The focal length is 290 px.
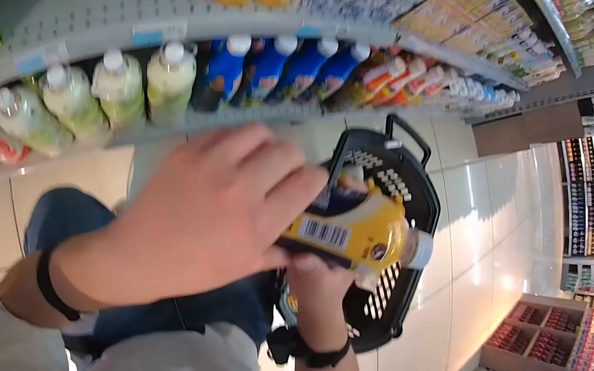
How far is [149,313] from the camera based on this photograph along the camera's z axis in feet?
1.357

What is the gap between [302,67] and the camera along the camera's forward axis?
599 millimetres

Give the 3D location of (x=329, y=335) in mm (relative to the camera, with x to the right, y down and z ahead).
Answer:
(42, 165, 296)

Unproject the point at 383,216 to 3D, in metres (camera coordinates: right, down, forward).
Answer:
(0.062, 0.021, 0.201)

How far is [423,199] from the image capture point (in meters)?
0.739

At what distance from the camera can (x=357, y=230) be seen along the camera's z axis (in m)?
0.193

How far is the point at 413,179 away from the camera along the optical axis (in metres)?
0.738

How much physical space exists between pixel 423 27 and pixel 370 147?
1.040 ft

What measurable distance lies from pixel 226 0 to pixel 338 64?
12.65 inches

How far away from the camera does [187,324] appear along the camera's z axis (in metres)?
0.431

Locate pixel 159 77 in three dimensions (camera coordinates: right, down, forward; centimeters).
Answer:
(-21.5, -18.2, 41.6)

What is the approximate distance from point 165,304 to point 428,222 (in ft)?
2.182

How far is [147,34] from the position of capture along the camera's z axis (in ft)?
1.095

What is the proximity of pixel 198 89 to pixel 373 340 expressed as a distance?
2.366 ft

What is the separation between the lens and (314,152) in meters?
1.076

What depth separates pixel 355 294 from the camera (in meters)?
0.770
